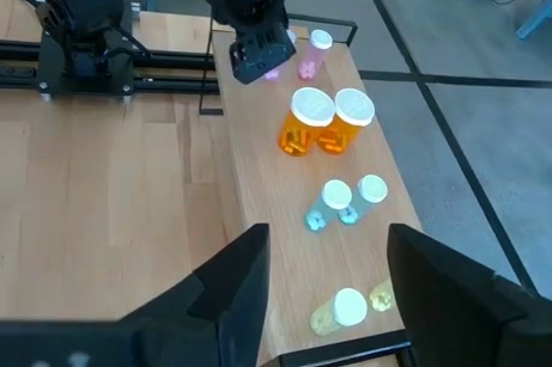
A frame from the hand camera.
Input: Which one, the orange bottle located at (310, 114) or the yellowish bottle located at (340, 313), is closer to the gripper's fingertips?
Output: The yellowish bottle.
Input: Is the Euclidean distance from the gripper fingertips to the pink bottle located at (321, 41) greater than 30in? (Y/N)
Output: N.
